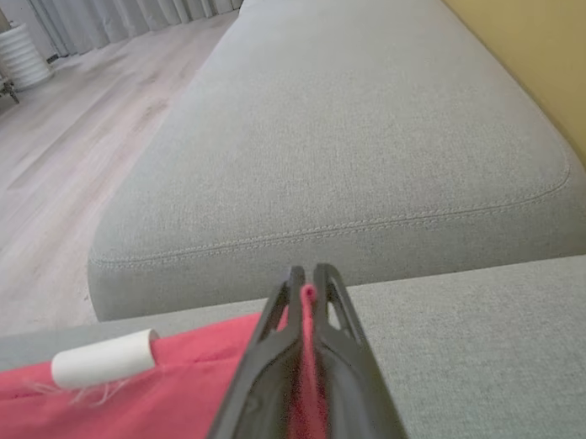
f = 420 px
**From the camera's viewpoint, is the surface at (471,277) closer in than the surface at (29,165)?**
yes

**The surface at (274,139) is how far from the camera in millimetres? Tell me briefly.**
Maybe 497 millimeters.

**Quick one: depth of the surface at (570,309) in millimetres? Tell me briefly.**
Approximately 232 millimeters.

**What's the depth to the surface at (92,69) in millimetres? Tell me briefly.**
Maybe 2900 millimeters.

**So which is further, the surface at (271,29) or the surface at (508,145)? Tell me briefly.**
The farther one is the surface at (271,29).

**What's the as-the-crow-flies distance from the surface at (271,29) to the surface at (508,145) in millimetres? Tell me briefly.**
Around 646 millimeters.

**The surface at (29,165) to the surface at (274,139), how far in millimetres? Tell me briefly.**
Best guess: 1634 millimeters.

